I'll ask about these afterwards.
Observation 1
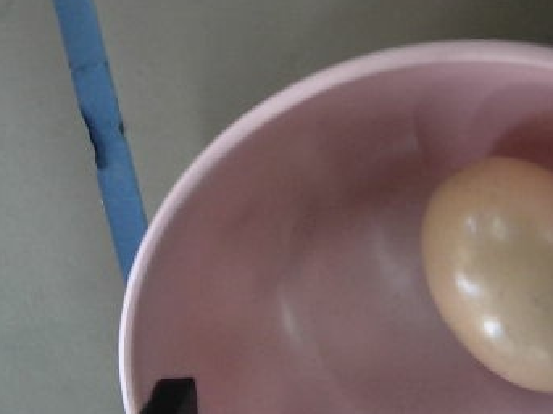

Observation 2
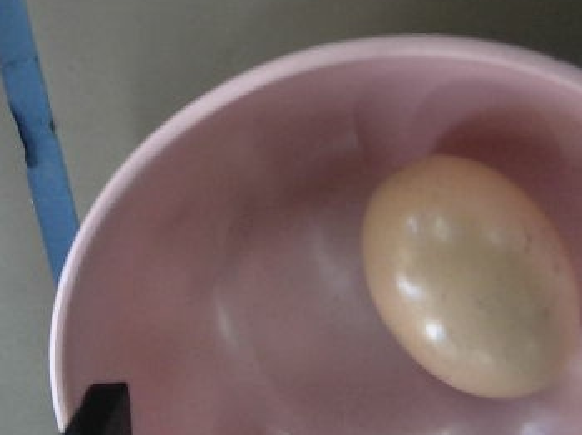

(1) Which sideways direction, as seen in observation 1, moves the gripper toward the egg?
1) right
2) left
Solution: 1
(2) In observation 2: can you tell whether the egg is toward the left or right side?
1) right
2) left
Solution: 1
